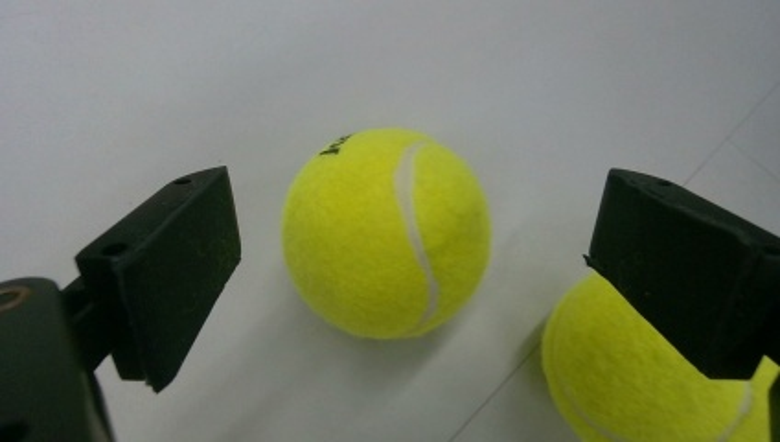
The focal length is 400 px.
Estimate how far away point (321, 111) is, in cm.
17.8
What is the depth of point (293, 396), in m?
0.138
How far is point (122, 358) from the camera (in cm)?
6.6
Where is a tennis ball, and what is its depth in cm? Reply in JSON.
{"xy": [385, 225], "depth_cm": 9.8}
